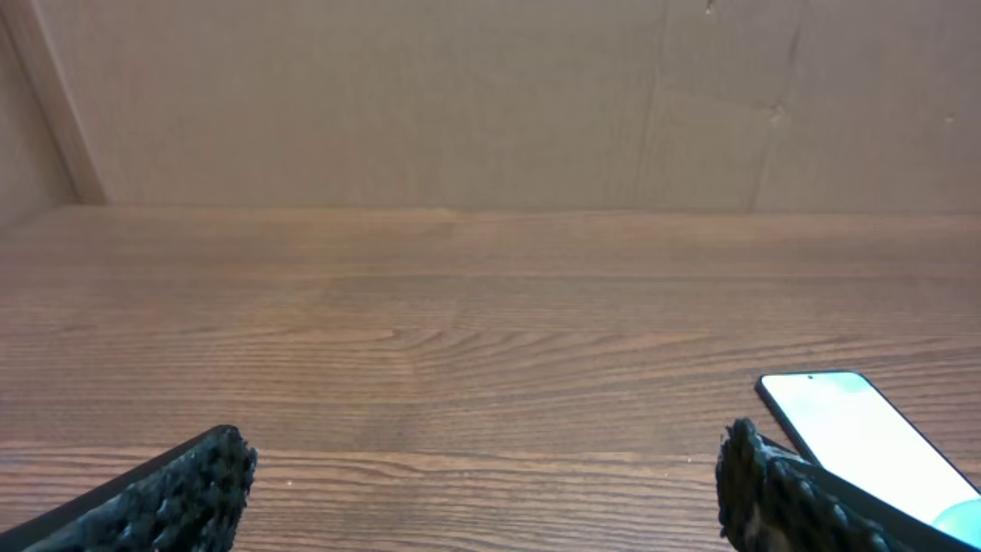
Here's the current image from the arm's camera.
the phone @ (849, 431) distance to camera: 30 cm
the phone @ (849, 431) side-to-side offset: 22 cm right
